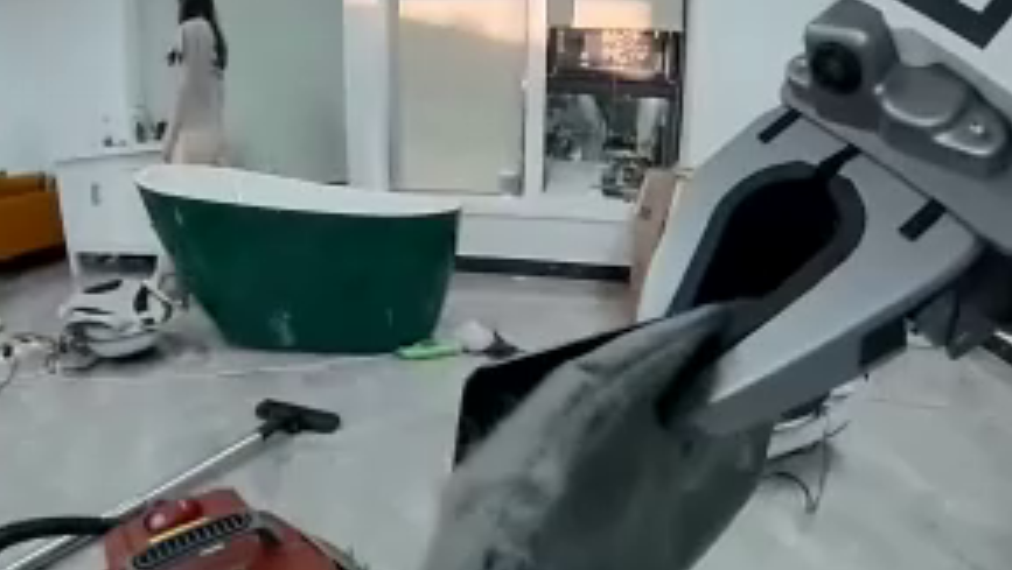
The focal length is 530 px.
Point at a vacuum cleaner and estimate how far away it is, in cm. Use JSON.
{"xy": [194, 568], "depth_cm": 39.3}
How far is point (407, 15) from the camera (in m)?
2.74
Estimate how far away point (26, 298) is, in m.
2.62
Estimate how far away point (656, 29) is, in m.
2.57
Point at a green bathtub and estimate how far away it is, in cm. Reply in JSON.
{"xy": [299, 257], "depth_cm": 172.7}
